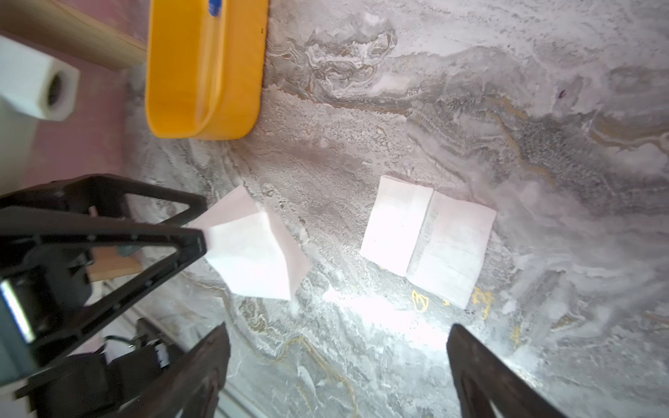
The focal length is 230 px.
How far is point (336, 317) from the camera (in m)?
0.239
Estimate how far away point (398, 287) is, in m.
0.207
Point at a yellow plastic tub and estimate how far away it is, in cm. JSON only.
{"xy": [205, 49], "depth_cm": 35.2}
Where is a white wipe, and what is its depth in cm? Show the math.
Pixel: (402, 199)
Opposite edges: (383, 267), (407, 183)
Apparent span = sqrt((407 - 383)^2 + (267 - 183)^2) = 87 px
Physical span: about 7.4 cm
Depth = focal length * physical span / apparent span = 230 * 7.4 / 87 = 19.6 cm
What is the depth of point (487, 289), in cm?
17.3
